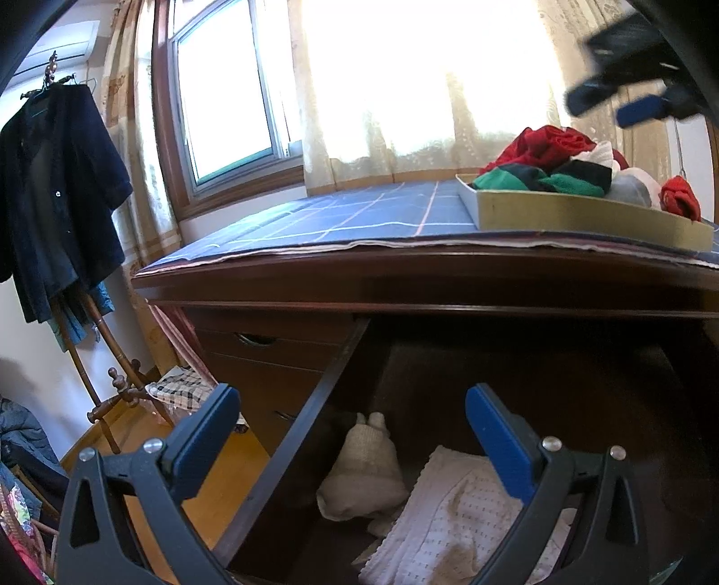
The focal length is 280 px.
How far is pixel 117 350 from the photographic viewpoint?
0.795 m

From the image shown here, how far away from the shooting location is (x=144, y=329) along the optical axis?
43.27 inches

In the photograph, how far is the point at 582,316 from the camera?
0.157 metres

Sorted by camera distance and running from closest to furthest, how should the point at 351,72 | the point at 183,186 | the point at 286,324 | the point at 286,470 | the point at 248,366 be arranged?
the point at 286,470 < the point at 286,324 < the point at 248,366 < the point at 351,72 < the point at 183,186

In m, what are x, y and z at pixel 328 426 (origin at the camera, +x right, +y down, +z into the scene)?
(-0.015, 0.076, 0.166)

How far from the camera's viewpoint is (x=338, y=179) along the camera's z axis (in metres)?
0.741

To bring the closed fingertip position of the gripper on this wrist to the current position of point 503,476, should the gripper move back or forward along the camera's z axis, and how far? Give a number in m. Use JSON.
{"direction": "back", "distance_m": 0.064}

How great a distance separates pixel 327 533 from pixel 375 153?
2.525ft

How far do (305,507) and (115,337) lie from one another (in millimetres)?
1495

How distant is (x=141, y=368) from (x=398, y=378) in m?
1.543

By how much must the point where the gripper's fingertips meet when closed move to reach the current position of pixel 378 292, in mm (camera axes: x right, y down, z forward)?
(21, -46, 78)

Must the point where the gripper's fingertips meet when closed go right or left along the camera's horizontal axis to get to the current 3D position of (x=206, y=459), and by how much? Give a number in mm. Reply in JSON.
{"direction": "left", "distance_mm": 48}

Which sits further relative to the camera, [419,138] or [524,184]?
[419,138]

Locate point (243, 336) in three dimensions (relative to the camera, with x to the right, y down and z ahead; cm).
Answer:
(-15.1, 4.0, 36.5)

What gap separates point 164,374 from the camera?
122.3 cm

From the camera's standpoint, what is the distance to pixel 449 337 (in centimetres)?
32.0

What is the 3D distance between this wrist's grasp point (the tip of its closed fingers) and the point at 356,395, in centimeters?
9.0

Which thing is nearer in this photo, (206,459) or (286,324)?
(206,459)

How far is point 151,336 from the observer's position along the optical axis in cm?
112.8

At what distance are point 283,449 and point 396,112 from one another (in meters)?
0.738

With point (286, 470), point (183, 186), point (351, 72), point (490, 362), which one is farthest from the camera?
point (183, 186)

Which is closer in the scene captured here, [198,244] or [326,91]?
[198,244]

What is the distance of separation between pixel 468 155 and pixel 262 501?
75.2 centimetres

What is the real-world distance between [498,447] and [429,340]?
25.3 cm

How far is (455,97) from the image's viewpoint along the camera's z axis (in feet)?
1.619

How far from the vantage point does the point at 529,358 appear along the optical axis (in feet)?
0.848

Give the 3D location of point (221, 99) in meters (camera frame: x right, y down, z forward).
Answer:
(-0.547, -0.877, 0.815)
